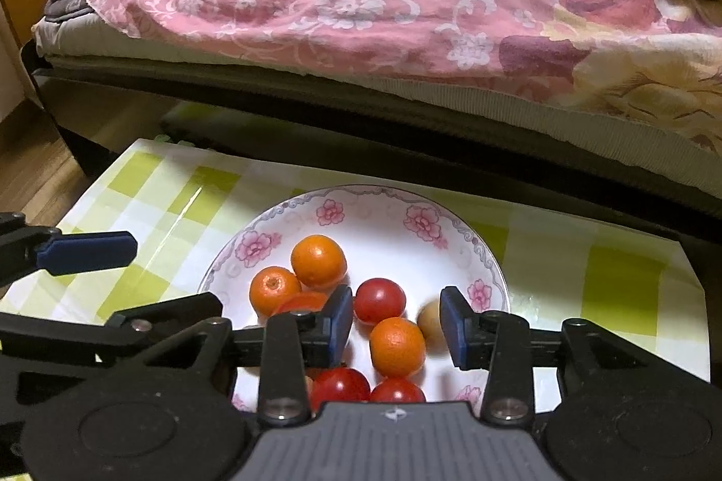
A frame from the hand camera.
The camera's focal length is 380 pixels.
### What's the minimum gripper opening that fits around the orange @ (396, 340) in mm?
Approximately 28 millimetres.

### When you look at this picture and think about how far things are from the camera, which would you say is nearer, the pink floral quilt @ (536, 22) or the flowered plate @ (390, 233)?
The pink floral quilt is closer to the camera.

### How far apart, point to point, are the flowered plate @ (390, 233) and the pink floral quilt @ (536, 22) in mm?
Roughly 153 millimetres in a straight line.

